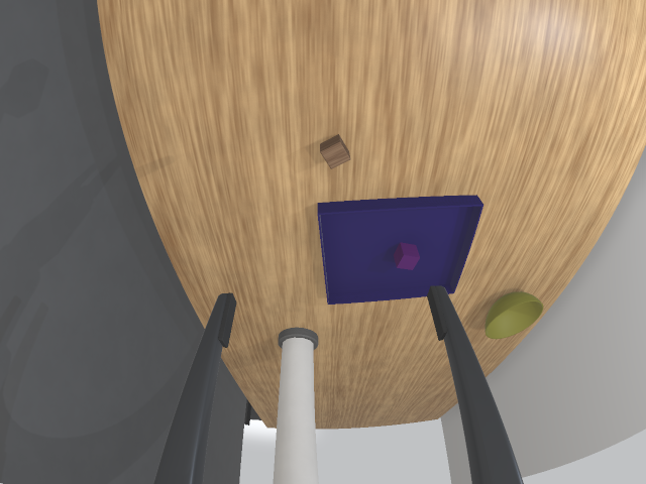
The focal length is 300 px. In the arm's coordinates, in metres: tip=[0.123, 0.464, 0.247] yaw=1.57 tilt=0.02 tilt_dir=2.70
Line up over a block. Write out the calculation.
Block: pixel (406, 256)
Where the gripper would land: (322, 110)
Offset right in the image ≈ 0.116 m
Offset up in the image ≈ -0.212 m
Image right, in the arm's axes = (cos(yaw), sin(yaw)) = (cos(1.57), sin(1.57)) = (0.001, 1.000)
Image up, in the arm's axes = (-sin(yaw), cos(yaw)) = (-1.000, 0.001)
Move = offset right × image right + offset up × image up = 0.116 × (0.001, 1.000) + (-0.212) × (-1.000, 0.001) = (0.212, 0.116) m
Target = tip + move = (0.123, 0.464) + (0.212, 0.116) = (0.335, 0.580) m
Length of the move = √(0.212² + 0.116²) = 0.242 m
Lined up already (within 0.02 m)? 0.242 ≥ 0.02, so no
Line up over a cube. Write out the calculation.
Cube: pixel (334, 151)
Where the gripper would land: (322, 110)
Offset right in the image ≈ 0.011 m
Offset up in the image ≈ -0.042 m
Image right, in the arm's axes = (cos(yaw), sin(yaw)) = (cos(1.57), sin(1.57)) = (0.001, 1.000)
Image up, in the arm's axes = (-sin(yaw), cos(yaw)) = (-1.000, 0.001)
Move = offset right × image right + offset up × image up = 0.011 × (0.001, 1.000) + (-0.042) × (-1.000, 0.001) = (0.042, 0.011) m
Target = tip + move = (0.123, 0.464) + (0.042, 0.011) = (0.165, 0.475) m
Length of the move = √(0.042² + 0.011²) = 0.043 m
Lined up already (within 0.02 m)? 0.043 ≥ 0.02, so no
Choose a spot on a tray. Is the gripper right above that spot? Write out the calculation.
Tray: pixel (381, 235)
Where the gripper would land: (322, 110)
Offset right in the image ≈ 0.080 m
Offset up in the image ≈ -0.193 m
Image right, in the arm's axes = (cos(yaw), sin(yaw)) = (cos(1.57), sin(1.57)) = (0.001, 1.000)
Image up, in the arm's axes = (-sin(yaw), cos(yaw)) = (-1.000, 0.001)
Move = offset right × image right + offset up × image up = 0.080 × (0.001, 1.000) + (-0.193) × (-1.000, 0.001) = (0.193, 0.080) m
Target = tip + move = (0.123, 0.464) + (0.193, 0.080) = (0.316, 0.544) m
Length of the move = √(0.193² + 0.080²) = 0.209 m
Lined up (within 0.02 m)? 0.209 ≥ 0.02, so no
